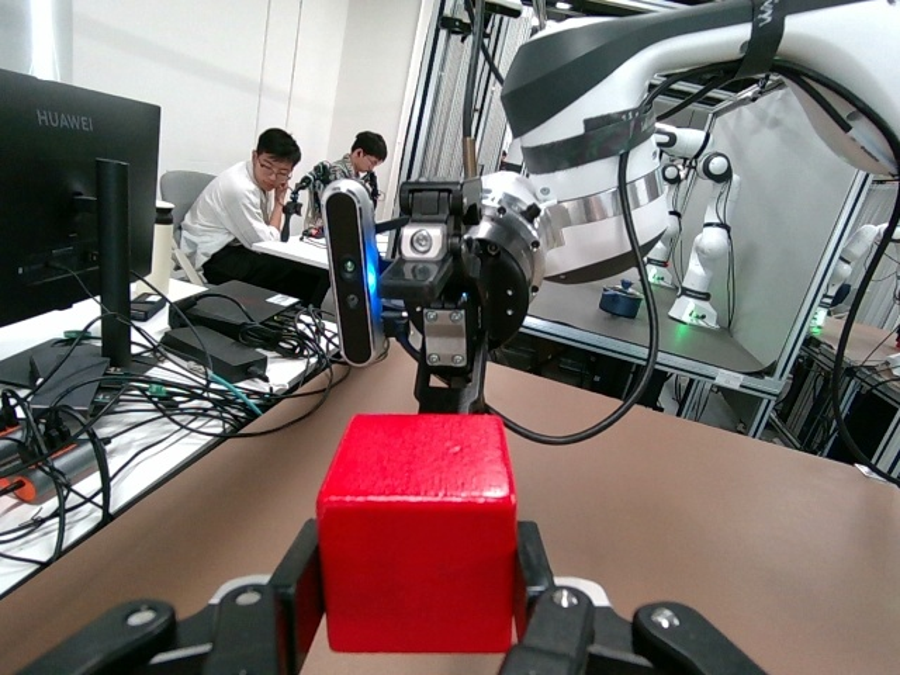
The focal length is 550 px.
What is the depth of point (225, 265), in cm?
259.9
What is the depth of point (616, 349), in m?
2.02
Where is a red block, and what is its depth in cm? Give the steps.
Position in the image: (416, 495)
Edge pixels: (319, 533), (515, 533)
Size in the image = 515 − 319 = 196 px
Real size ≈ 4.8 cm
Distance from the camera = focal length × real size / size in the image = 550 × 4.8 / 196 = 13.5 cm
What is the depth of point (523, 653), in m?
0.09
